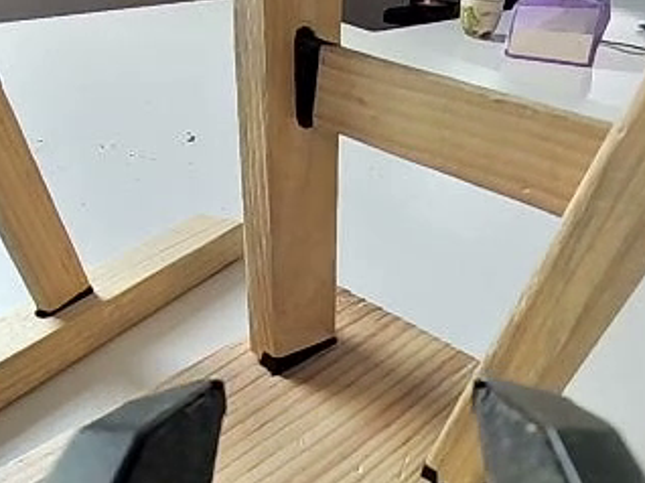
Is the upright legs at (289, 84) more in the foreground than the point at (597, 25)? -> yep
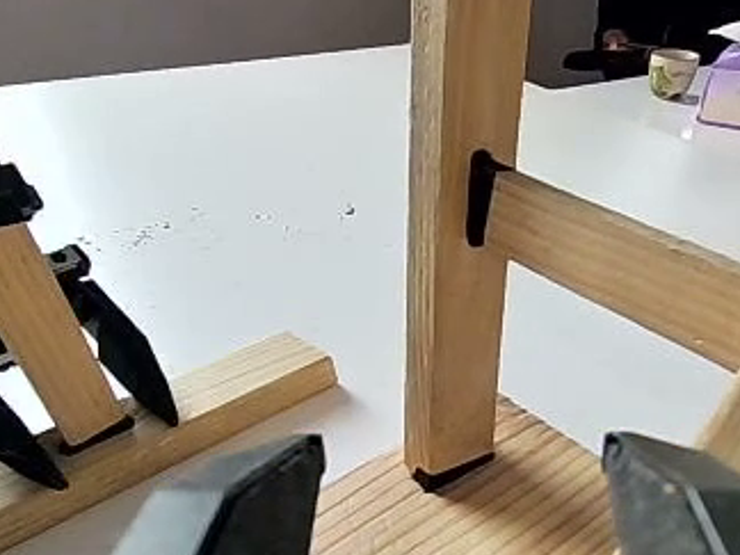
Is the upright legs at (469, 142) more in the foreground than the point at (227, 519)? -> nope
